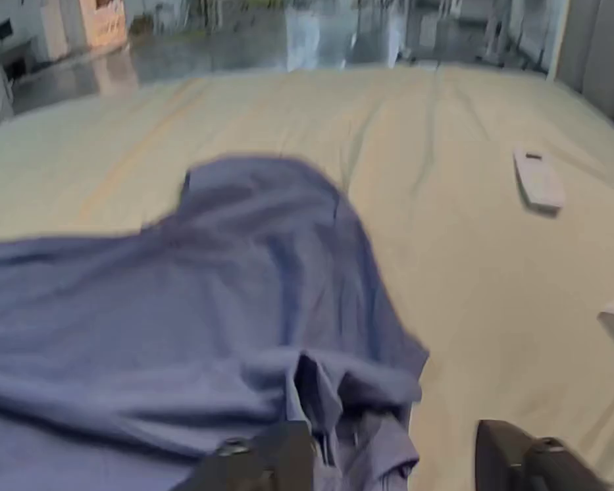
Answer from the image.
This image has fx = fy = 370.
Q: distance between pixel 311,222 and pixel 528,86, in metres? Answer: 0.678 metres
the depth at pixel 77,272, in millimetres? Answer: 354 millimetres
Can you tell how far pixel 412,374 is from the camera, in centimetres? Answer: 22.9 centimetres
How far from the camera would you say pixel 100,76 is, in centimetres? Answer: 389.2 centimetres
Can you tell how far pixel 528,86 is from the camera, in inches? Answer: 27.2 inches
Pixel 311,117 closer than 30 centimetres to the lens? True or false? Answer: False
